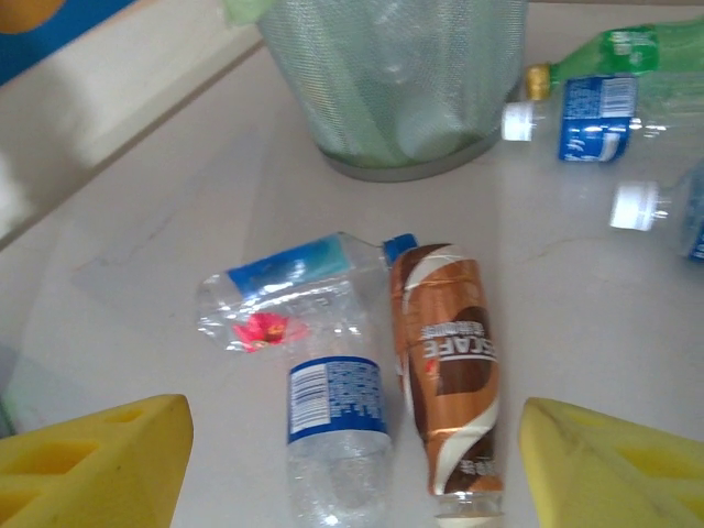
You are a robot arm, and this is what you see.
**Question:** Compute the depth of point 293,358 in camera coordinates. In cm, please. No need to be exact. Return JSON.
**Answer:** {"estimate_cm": 28}

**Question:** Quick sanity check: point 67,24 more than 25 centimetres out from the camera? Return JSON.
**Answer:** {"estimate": true}

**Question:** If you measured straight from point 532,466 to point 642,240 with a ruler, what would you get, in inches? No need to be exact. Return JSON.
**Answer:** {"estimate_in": 11}

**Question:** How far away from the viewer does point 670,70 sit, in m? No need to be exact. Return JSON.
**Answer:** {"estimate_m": 0.32}

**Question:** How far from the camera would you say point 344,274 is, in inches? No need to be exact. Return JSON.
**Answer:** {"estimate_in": 12}

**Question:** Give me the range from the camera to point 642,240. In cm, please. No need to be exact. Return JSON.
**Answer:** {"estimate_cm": 29}

